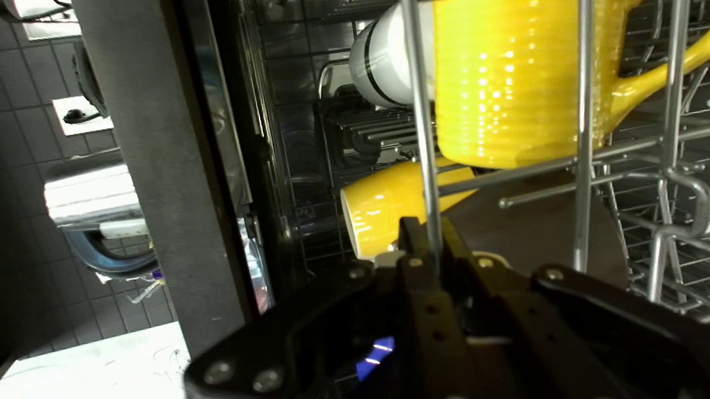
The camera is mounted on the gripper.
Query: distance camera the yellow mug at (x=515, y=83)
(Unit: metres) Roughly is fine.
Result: Around 0.18 m.
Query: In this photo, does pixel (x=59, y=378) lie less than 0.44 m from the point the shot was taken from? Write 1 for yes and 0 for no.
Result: 0
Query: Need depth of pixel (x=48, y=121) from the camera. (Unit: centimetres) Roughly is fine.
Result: It's 70 cm away.
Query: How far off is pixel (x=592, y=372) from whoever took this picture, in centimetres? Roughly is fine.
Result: I'd estimate 7 cm.
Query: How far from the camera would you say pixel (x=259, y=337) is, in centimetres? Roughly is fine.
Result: Maybe 9 cm.
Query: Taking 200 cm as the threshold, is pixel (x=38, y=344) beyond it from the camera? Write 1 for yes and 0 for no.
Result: 0
